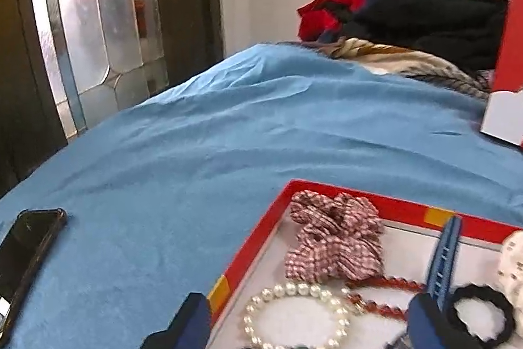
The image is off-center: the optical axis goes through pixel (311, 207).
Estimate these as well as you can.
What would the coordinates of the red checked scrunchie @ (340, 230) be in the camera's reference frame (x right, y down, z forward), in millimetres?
(22, 18, 262)

